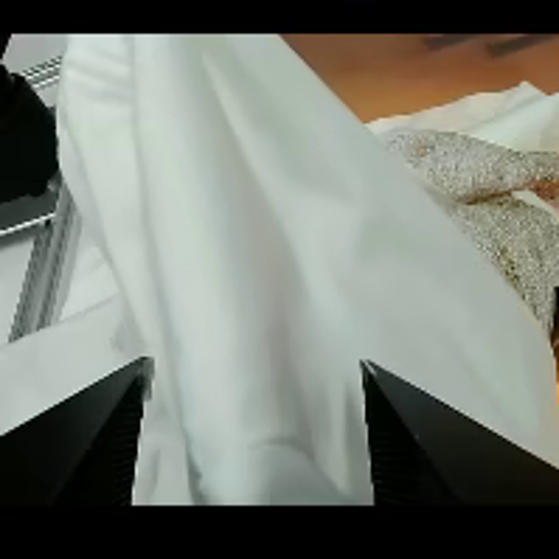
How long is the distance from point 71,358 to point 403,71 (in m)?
0.357

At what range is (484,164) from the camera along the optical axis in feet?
1.042

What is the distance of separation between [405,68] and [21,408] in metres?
0.410

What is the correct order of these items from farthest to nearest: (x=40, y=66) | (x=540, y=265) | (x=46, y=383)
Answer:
(x=40, y=66), (x=46, y=383), (x=540, y=265)

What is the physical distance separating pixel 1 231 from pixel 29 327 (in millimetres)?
129

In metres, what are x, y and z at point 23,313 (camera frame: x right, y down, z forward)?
(-0.213, 0.028, 0.528)

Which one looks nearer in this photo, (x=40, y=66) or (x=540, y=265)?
(x=540, y=265)

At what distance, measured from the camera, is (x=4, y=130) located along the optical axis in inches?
22.39

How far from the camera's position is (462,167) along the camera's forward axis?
12.54 inches

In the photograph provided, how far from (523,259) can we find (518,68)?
10.99 inches

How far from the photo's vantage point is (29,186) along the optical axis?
607 mm

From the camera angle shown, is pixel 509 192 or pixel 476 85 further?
pixel 476 85

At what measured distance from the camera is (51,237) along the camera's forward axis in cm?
58.0

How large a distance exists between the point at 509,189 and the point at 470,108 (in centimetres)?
20.9

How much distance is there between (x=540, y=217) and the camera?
0.286 m

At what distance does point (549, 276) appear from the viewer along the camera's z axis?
0.277 metres

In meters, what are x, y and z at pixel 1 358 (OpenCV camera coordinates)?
(-0.209, 0.059, 0.475)

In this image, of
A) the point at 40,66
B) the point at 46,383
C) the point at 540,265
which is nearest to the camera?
the point at 540,265

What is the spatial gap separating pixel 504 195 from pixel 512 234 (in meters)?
0.038

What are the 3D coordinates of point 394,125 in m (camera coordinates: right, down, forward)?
(0.091, -0.122, 0.520)

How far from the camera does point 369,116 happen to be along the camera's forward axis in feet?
1.758

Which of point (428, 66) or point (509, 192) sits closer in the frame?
point (509, 192)

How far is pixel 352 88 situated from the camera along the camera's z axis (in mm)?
567
